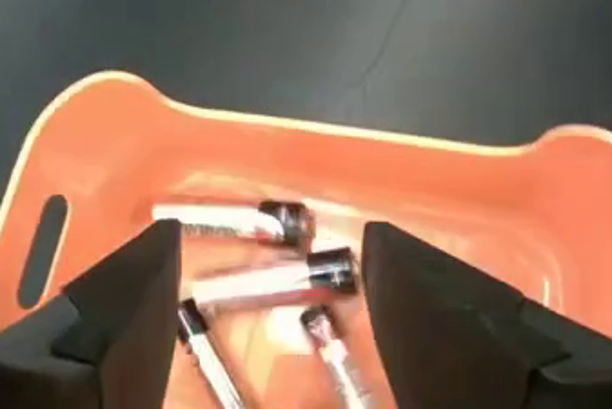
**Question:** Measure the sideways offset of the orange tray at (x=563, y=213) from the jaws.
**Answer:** 0.079 meters to the right

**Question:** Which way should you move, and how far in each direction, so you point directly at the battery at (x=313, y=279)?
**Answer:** 0.020 meters to the right, 0.049 meters down

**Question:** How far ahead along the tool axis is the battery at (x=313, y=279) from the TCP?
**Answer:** 0.068 meters

